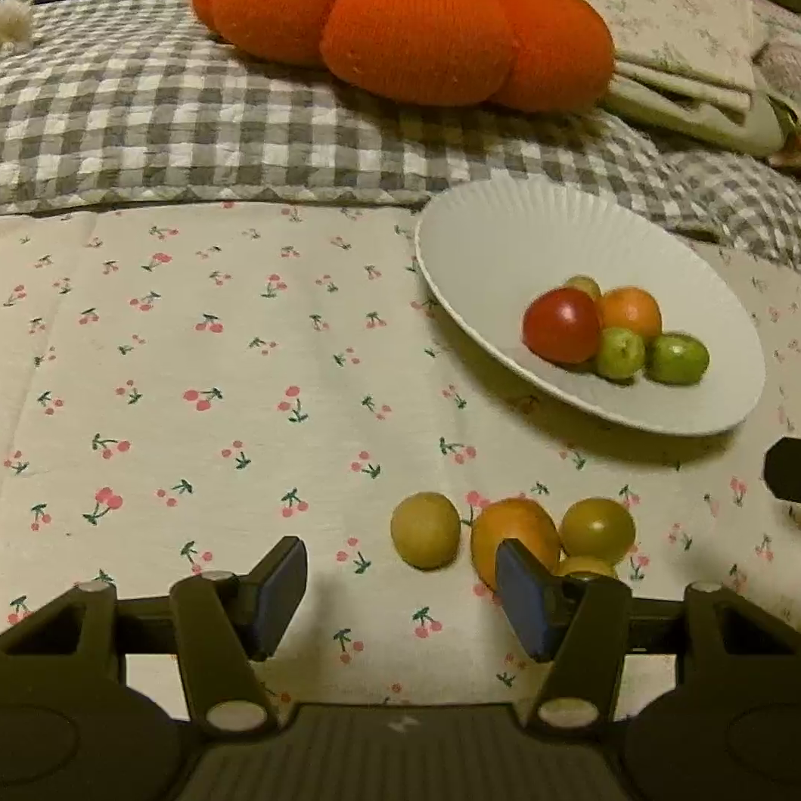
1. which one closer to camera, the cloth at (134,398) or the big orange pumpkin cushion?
The cloth.
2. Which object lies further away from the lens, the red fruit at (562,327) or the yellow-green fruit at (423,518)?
The red fruit.
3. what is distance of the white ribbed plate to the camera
33 cm.
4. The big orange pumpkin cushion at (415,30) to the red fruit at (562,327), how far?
21 cm.
